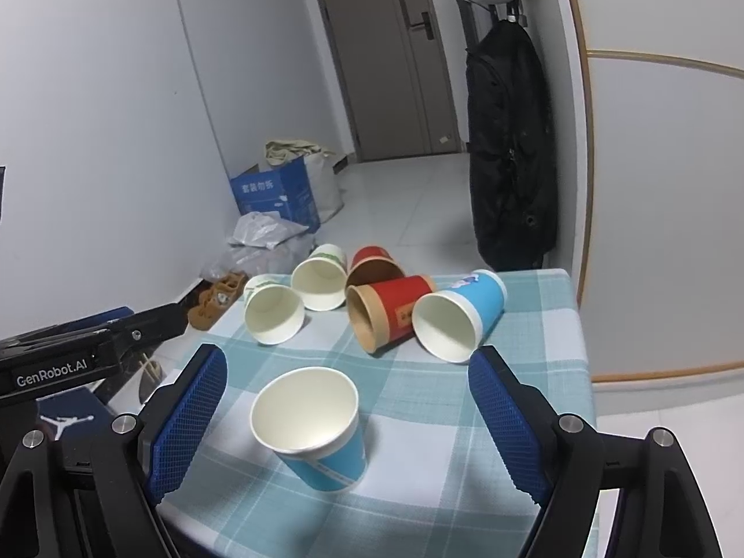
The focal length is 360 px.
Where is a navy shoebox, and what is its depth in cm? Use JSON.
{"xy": [283, 191], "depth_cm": 149.7}
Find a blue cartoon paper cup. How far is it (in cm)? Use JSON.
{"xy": [476, 295], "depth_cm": 29.9}
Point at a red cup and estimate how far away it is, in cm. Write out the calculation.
Location: (380, 308)
Endpoints: (388, 281), (398, 338)
Size in the image = √((398 − 388)² + (338 − 281)²) = 58 px
Actual size ≈ 5.6 cm
Depth = focal length × actual size ÷ size in the image = 360 × 5.6 ÷ 58 = 34.8 cm
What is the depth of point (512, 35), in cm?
46.5
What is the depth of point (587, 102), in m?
0.326
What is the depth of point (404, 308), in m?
0.328
